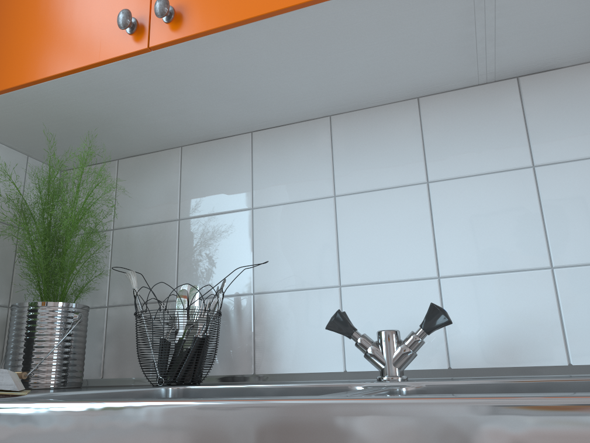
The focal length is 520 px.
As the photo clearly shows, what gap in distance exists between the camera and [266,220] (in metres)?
1.11

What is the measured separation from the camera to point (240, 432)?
32 centimetres

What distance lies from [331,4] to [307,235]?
457mm

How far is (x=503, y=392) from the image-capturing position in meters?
0.72

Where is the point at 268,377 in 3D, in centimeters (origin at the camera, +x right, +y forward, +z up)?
(-5, 102, -31)

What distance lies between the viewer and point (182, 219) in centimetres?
119

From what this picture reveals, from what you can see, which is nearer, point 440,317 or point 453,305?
point 440,317

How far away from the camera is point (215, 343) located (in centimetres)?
102

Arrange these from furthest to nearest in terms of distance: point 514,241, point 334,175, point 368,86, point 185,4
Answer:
point 334,175 > point 368,86 > point 514,241 > point 185,4

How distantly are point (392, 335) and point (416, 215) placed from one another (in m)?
0.27

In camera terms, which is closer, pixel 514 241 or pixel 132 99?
pixel 514 241

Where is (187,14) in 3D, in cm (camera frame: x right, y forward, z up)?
(-18, 85, 34)

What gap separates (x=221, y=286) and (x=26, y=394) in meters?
0.47

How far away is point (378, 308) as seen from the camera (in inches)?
38.7

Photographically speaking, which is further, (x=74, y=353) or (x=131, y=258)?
(x=131, y=258)

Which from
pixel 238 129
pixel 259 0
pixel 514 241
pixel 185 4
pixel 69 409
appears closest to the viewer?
pixel 69 409

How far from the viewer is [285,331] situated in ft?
3.39

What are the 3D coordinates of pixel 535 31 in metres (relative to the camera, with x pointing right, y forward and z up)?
(0.40, 0.87, 0.32)

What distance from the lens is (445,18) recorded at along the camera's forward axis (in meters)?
0.83

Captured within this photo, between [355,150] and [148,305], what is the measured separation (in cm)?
57

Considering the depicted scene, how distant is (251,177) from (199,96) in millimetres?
218

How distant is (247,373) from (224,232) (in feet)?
0.99

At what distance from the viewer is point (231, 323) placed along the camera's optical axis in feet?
3.54
